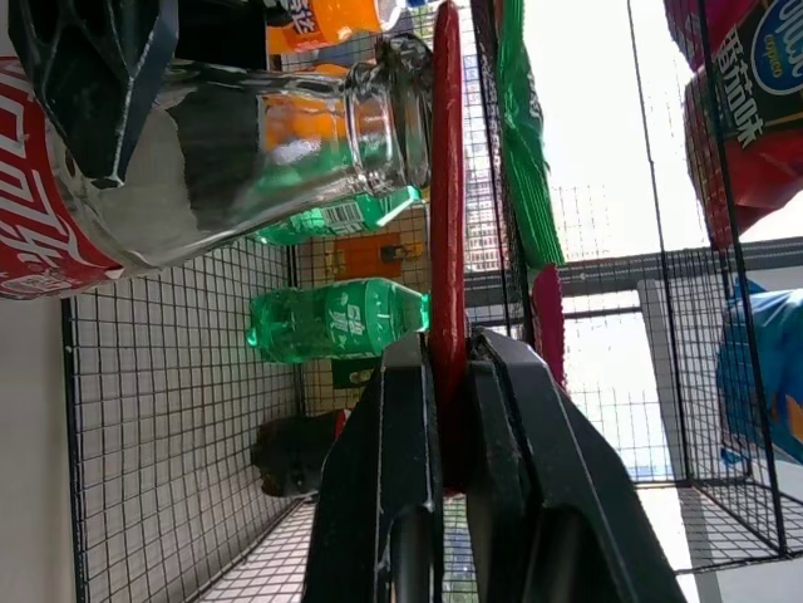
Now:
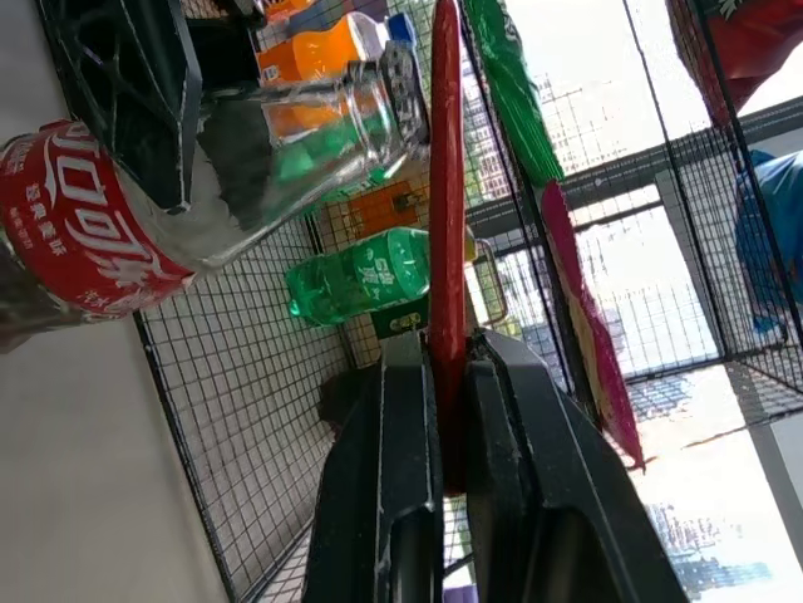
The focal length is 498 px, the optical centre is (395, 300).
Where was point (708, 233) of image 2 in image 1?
[688, 350]
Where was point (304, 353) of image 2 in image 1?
[251, 388]
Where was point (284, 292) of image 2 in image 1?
[245, 318]
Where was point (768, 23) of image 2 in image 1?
[782, 159]
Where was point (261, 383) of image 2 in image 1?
[194, 413]
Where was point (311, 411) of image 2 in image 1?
[243, 453]
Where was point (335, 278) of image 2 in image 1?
[303, 315]
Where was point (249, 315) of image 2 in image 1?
[199, 335]
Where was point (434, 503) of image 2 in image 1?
on the gripper
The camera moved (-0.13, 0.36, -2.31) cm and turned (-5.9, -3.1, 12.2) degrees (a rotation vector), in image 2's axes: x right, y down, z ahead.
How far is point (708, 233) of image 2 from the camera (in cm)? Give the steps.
Match in image 1: (688, 350)
Lens distortion: small
Without the rotation = (688, 350) rotated by (5.9, 3.1, -12.2) degrees = (724, 232)
Shift in x = 724 - 708 = 16 px
Pixels from centre = 724 - 395 = 329 px
Depth = (focal length * move right - pixels from centre * move ahead) / shift = (498 * (-0.13) - 329 * (-2.31)) / 16 = (-64.74 - (-759.99)) / 16 = 695.25 / 16 = 43.5 cm
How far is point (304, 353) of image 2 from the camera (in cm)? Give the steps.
Match in image 1: (251, 388)
Lens distortion: small
Without the rotation = (251, 388) rotated by (5.9, 3.1, -12.2) degrees = (297, 360)
Shift in x = 297 - 304 = -7 px, too small to triangulate
Depth by eye ≈ 40.4 cm
